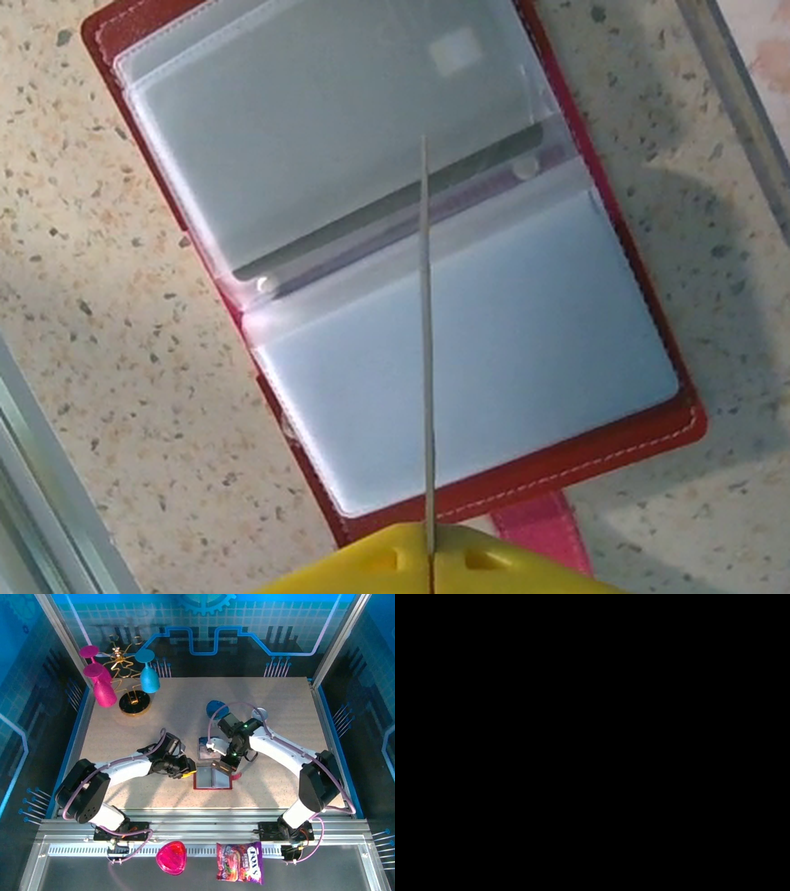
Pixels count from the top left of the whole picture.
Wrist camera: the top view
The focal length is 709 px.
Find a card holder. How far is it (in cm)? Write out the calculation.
Position in the image: (529, 329)
Opposite edges: (215, 282), (582, 124)
Span in pixels = √((582 − 215)² + (282 − 124)²) = 400 px
True span ≈ 10.0 cm
Depth = focal length × true span ÷ span in pixels = 709 × 10.0 ÷ 400 = 17.7 cm
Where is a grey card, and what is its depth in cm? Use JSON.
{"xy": [333, 96], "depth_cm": 16.7}
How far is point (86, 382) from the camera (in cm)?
20.6
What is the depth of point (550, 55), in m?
0.164
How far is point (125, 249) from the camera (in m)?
0.195
